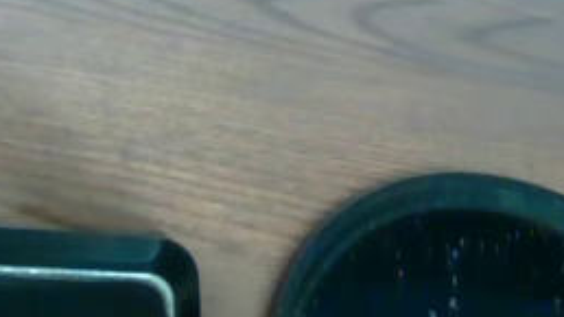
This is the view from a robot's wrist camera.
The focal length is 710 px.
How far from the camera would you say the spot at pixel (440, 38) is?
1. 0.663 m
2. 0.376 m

1

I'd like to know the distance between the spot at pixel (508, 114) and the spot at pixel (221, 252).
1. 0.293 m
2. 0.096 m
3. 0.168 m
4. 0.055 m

1

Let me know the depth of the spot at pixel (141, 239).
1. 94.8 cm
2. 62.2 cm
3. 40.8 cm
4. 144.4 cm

3

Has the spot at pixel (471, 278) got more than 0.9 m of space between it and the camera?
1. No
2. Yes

1

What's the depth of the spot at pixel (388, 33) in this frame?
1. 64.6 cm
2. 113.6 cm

1

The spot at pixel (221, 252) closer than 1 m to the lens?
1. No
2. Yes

2

